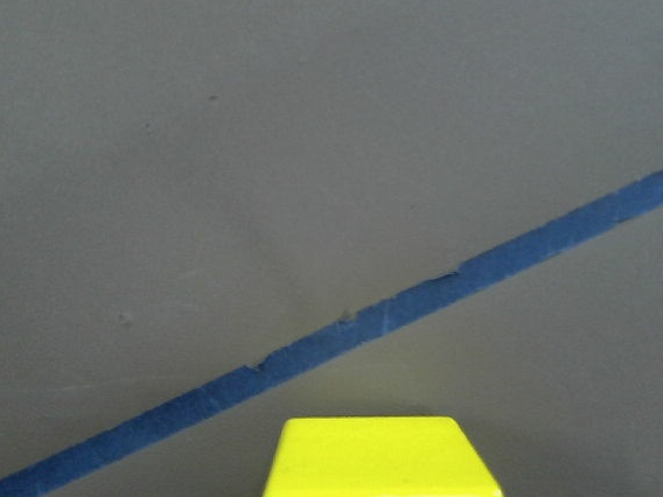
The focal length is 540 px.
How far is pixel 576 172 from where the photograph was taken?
16.1 cm

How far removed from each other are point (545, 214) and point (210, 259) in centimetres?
10.1

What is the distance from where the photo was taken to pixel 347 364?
6.39 inches

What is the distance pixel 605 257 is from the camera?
161 millimetres

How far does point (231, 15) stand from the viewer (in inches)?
6.36

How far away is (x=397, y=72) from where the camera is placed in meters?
0.161

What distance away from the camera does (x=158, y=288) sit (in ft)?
0.534

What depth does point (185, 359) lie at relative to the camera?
0.163 metres

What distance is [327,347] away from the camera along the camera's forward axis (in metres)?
0.162

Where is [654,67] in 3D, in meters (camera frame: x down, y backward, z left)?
(-0.054, -0.160, -0.096)

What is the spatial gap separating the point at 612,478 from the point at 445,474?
78mm

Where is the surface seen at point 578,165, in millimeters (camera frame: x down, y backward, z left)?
(-25, -161, -73)

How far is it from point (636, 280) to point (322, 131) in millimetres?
104

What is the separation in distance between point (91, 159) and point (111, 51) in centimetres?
3.2

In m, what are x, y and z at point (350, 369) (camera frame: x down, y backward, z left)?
(0.036, -0.162, -0.006)

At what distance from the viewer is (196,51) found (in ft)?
0.531

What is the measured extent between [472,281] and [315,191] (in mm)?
54

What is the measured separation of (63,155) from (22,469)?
0.314 feet
